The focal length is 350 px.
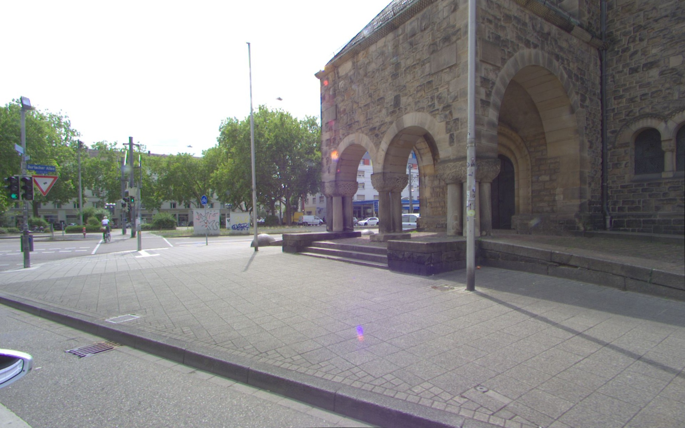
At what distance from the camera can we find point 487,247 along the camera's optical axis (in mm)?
7950

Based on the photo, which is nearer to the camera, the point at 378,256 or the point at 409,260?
the point at 409,260

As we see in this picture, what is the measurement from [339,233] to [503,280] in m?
7.20

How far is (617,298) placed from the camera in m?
5.24

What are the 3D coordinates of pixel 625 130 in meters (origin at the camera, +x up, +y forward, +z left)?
(2.84, 11.50, -9.28)

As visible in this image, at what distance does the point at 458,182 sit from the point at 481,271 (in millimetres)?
2296

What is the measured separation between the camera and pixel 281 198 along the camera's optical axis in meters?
65.6

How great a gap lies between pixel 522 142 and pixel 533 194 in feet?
6.17

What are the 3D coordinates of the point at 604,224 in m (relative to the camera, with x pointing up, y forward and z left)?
(-0.13, 11.84, -8.86)

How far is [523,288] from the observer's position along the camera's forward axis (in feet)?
19.6

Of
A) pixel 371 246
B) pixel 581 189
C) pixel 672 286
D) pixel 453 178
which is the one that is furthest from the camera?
pixel 581 189

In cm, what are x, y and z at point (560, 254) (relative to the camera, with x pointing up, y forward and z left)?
(-60, 654, -407)

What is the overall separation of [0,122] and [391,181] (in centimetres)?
5255

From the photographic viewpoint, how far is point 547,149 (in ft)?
39.2

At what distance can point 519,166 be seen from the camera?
42.6ft

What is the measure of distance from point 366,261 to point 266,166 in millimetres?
62728

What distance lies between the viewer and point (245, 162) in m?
56.2

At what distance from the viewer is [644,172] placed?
11.5m

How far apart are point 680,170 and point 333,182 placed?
10972mm

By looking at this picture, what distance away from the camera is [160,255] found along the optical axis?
14.2m

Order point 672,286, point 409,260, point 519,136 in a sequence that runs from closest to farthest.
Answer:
point 672,286 < point 409,260 < point 519,136

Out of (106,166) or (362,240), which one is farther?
(106,166)

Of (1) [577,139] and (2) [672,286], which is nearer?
(2) [672,286]
